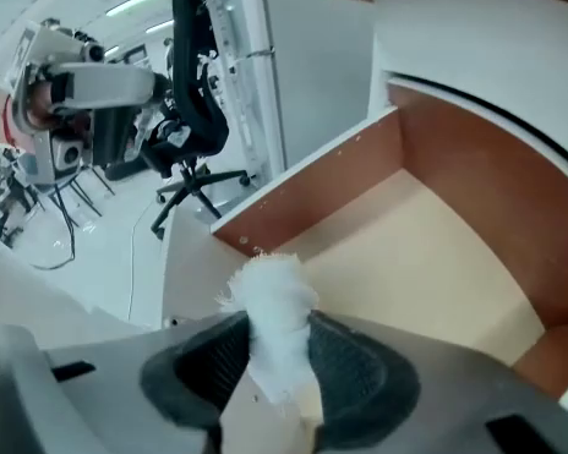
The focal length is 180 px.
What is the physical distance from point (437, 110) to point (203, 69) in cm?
88.7

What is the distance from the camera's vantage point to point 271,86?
428 millimetres

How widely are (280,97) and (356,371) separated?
0.58 meters

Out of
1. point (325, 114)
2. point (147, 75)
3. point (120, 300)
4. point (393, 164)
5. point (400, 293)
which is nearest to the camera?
point (147, 75)

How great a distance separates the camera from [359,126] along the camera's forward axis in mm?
185

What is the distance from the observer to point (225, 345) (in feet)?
0.28

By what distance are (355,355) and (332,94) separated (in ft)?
2.12

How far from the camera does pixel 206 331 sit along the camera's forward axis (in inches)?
3.11

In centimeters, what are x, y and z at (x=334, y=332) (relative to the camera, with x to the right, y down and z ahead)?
(2.5, 5.2, 8.3)

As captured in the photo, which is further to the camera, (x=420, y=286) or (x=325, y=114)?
(x=325, y=114)

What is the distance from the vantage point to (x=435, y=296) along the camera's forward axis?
157mm

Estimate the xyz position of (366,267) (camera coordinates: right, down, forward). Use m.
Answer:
(0.100, 0.049, 0.210)

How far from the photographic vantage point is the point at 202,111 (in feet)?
2.09

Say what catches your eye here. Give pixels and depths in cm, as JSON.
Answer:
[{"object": "small white fluffy tuft", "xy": [271, 307], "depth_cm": 10.7}]

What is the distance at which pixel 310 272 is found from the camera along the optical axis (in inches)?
9.59

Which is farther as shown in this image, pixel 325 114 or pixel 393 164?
pixel 325 114

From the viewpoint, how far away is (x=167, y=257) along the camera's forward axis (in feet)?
0.47

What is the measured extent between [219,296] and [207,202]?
79.3 centimetres
